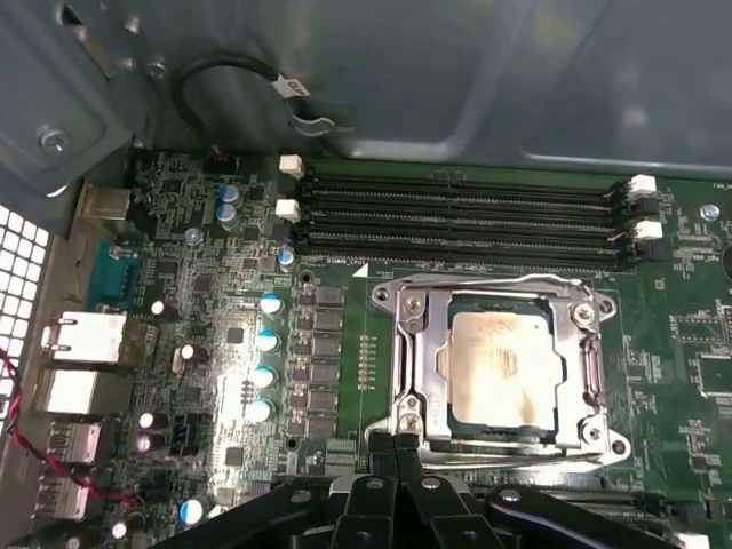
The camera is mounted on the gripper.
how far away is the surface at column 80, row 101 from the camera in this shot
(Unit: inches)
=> 5.2 in
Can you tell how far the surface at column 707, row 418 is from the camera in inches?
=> 7.0 in
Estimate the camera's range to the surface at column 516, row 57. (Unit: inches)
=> 5.7 in
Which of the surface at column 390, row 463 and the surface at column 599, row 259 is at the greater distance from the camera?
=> The surface at column 599, row 259
